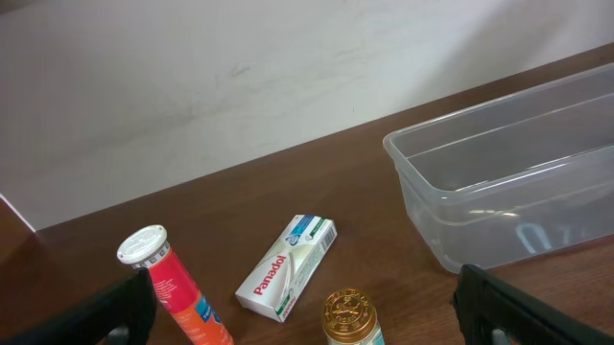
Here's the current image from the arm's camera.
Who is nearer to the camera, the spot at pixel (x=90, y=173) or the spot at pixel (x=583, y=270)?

the spot at pixel (x=583, y=270)

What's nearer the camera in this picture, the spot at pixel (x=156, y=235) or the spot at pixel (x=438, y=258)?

the spot at pixel (x=156, y=235)

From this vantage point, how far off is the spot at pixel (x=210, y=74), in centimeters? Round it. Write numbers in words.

fifty-four centimetres

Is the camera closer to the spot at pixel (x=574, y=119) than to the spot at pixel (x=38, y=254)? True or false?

true

